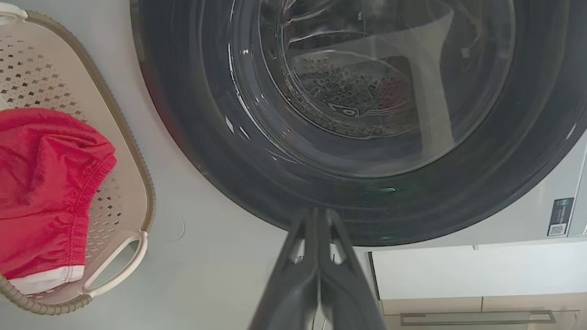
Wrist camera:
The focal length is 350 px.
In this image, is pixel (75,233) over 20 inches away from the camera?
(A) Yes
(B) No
(B) No

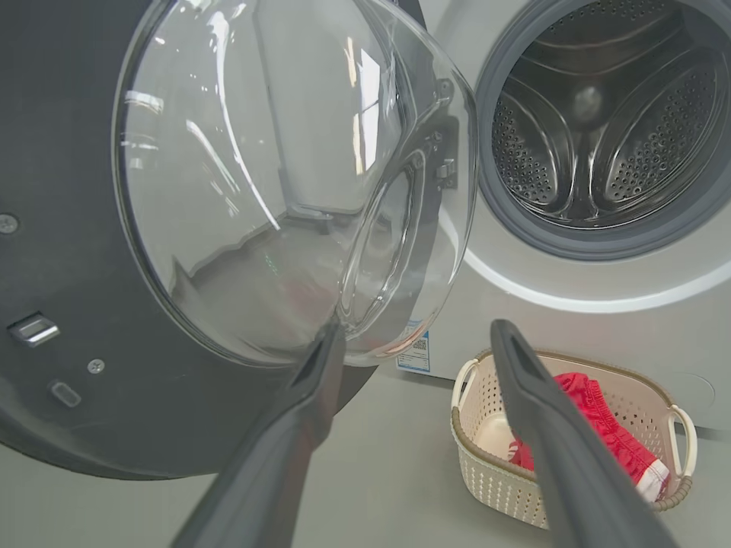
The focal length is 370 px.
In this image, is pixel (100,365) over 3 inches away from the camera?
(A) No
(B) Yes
(B) Yes

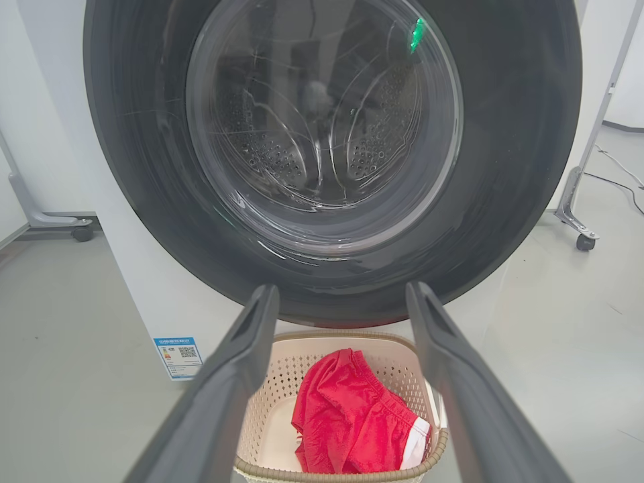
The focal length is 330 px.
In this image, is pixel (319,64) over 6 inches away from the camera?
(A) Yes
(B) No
(A) Yes

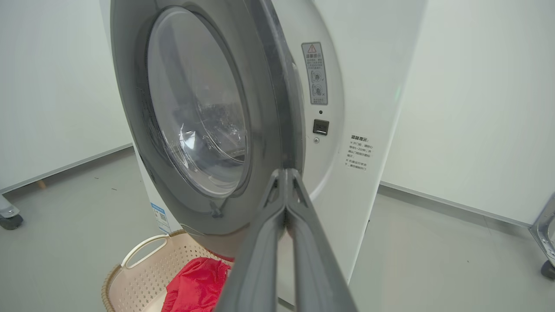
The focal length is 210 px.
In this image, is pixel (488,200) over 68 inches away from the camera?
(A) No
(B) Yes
(A) No

